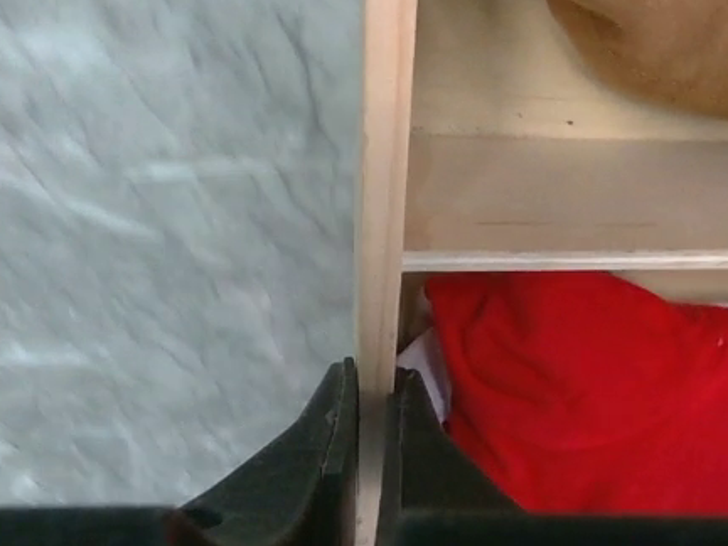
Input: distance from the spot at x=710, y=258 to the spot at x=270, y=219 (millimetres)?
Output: 91
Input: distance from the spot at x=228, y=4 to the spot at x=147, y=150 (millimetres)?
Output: 35
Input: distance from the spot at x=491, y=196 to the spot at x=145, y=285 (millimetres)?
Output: 85
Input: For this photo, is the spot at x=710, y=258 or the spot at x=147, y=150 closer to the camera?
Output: spot at x=710, y=258
